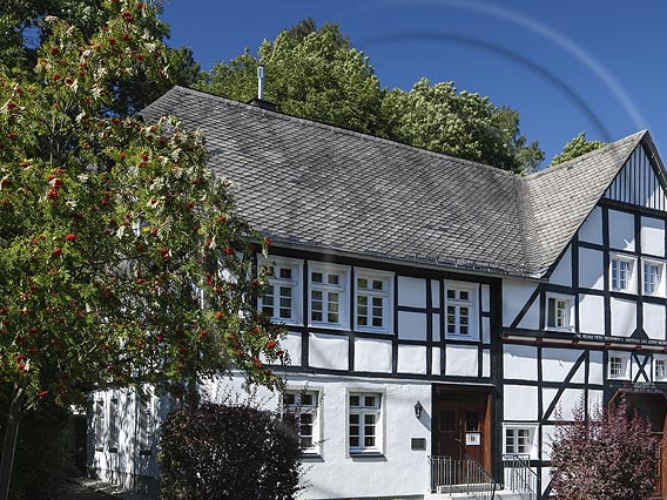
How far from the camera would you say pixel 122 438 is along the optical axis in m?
25.2

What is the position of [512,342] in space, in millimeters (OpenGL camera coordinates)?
(4769, -2456, -24767)

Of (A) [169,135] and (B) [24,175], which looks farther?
(A) [169,135]

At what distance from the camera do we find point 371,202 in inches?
975

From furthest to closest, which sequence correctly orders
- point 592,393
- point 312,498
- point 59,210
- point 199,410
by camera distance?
1. point 592,393
2. point 312,498
3. point 199,410
4. point 59,210

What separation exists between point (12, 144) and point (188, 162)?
2.18 metres

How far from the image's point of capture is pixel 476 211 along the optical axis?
27.2m

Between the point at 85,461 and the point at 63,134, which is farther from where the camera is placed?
the point at 85,461

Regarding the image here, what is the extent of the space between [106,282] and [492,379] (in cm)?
1449

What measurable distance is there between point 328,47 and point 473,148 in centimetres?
857

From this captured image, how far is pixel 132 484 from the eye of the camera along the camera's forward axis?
78.9 ft

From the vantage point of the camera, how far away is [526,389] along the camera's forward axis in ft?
81.7

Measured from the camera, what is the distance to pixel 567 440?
13.5 metres

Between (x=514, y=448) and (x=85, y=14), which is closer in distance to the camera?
(x=514, y=448)

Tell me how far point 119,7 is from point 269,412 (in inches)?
237

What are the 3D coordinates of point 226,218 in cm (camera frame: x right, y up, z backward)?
(-138, 40, -1235)

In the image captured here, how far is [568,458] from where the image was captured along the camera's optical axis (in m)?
13.4

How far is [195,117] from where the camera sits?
24300mm

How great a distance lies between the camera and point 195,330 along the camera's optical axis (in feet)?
39.6

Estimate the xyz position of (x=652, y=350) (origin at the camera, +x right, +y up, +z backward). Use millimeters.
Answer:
(9591, -3026, -27641)

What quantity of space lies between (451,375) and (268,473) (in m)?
11.2

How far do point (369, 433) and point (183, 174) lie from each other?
11859 millimetres

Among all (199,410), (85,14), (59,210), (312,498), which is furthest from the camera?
(85,14)
